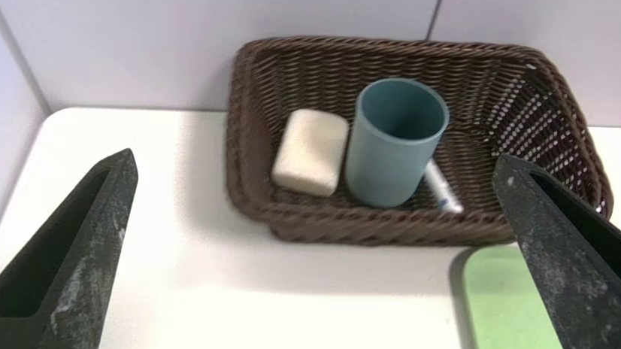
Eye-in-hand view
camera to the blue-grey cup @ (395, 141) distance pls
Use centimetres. Somewhere near 39.3 centimetres.
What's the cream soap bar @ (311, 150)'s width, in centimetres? About 6.1 centimetres across.
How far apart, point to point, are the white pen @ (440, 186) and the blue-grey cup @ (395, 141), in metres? Looks like 0.121 metres.
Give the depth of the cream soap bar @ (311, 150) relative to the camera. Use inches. About 18.2 inches from the camera.
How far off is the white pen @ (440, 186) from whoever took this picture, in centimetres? It's 48.5 centimetres away.
